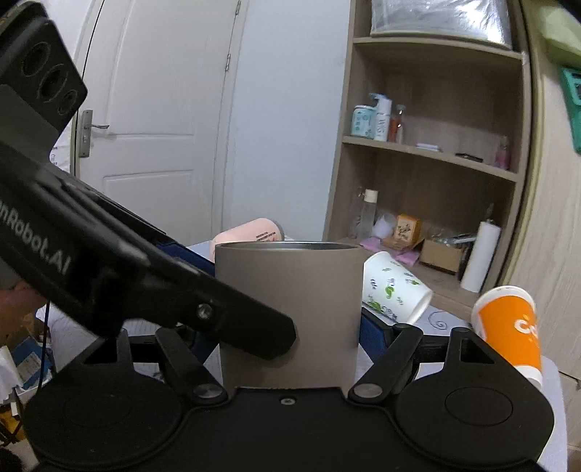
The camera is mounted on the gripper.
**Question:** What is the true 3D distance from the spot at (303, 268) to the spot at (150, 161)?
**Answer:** 127 centimetres

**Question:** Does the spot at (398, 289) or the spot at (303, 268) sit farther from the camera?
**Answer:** the spot at (398, 289)

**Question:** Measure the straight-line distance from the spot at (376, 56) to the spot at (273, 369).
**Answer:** 88 centimetres

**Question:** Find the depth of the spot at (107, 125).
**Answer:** 86 centimetres

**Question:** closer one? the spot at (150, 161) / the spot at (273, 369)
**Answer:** the spot at (273, 369)

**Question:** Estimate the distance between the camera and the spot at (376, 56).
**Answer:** 63 centimetres

